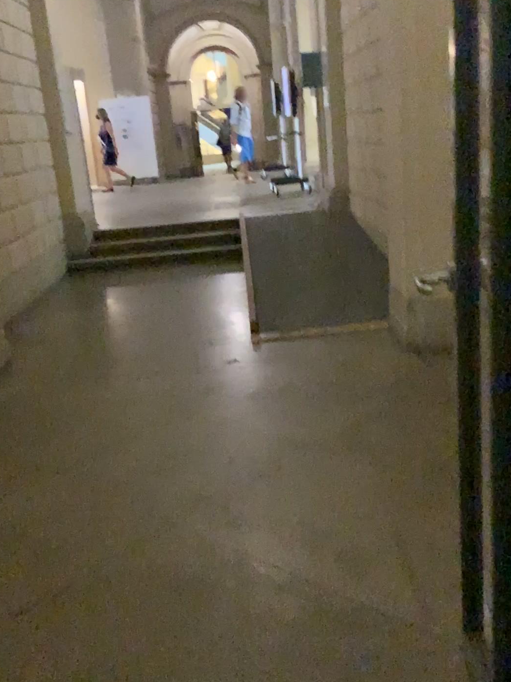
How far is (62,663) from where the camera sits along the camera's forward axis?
86.6 inches

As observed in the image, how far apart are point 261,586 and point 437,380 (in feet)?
6.85

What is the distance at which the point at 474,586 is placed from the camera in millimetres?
1868

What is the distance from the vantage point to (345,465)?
3.31 meters

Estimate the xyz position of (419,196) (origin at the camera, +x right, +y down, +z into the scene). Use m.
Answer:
(0.96, -0.84, 4.60)

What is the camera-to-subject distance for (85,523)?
9.85 feet

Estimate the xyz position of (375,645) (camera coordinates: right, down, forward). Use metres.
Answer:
(0.33, 0.85, 2.16)

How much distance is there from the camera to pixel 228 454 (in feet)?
11.6

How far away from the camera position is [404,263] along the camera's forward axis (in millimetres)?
4836

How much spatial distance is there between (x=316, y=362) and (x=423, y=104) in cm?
159

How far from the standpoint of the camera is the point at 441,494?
300 cm

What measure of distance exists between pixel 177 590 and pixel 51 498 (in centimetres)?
95

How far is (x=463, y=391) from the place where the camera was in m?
1.95

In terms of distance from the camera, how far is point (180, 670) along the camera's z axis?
2.13 metres

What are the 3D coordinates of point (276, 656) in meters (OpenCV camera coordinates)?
(0.06, 0.87, 2.15)
